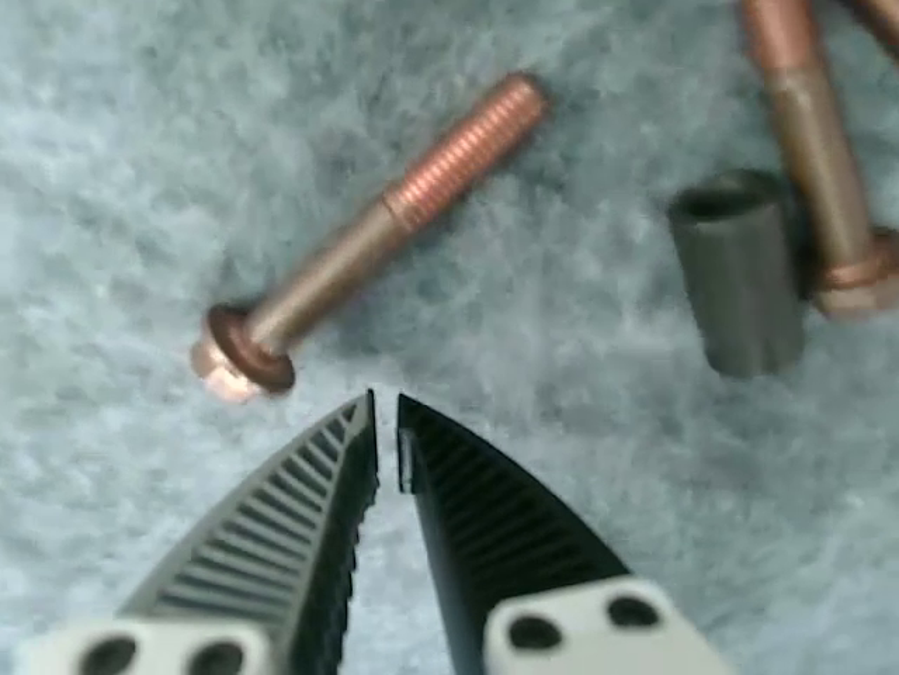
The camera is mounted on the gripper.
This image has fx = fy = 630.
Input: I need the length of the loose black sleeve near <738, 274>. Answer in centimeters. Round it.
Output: About 4 cm.
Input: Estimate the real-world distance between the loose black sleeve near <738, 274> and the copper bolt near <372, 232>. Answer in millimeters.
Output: ~63 mm
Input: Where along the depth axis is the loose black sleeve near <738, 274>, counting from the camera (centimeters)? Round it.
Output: That's 11 cm.
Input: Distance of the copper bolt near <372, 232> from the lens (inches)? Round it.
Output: It's about 4 in away.
